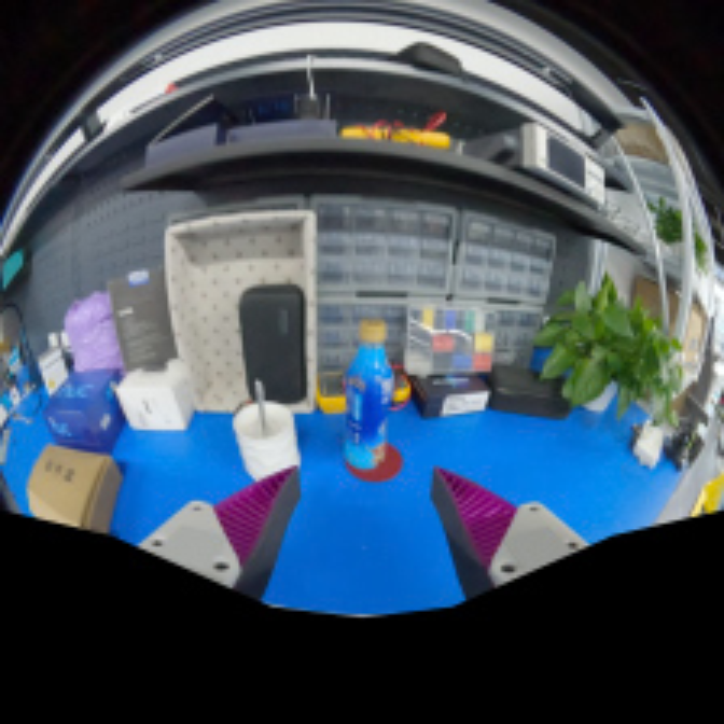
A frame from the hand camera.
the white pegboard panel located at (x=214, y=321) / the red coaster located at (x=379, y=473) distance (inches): 16.0
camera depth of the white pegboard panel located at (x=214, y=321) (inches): 19.3
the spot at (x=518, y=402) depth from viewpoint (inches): 20.1
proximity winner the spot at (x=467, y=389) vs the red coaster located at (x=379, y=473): red coaster located at (x=379, y=473)
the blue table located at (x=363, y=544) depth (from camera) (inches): 11.3
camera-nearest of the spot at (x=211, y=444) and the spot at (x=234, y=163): spot at (x=234, y=163)
